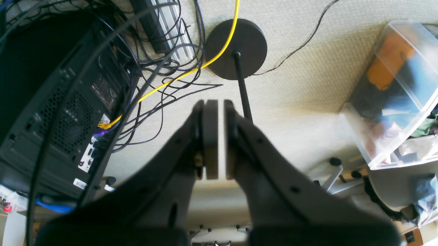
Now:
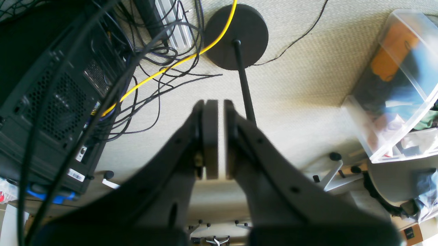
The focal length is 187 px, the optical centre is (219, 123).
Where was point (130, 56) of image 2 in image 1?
[134, 68]
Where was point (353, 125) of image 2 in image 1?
[352, 131]
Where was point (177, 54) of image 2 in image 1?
[179, 65]
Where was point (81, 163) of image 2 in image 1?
[88, 173]
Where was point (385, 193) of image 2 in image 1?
[386, 198]
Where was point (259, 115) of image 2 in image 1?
[260, 123]
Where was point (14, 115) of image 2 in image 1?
[26, 132]
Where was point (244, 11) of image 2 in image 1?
[243, 25]
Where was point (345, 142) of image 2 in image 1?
[344, 148]
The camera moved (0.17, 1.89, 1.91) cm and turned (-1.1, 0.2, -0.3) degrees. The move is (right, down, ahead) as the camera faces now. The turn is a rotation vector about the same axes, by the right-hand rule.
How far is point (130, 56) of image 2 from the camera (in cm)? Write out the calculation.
Same point in image 1: (134, 68)
Lens distortion: small
Without the rotation = (134, 68) rotated by (1.1, -0.2, 0.3) degrees = (133, 64)
Disparity in y = 64 − 56 = 8 px, too small to triangulate
Depth ≈ 60.7 cm
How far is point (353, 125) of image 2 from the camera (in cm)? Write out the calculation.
Same point in image 1: (352, 131)
Lens distortion: small
Without the rotation = (352, 131) rotated by (1.1, -0.2, 0.3) degrees = (351, 128)
Disparity in y = 128 − 125 = 3 px, too small to triangulate
Depth ≈ 88.3 cm
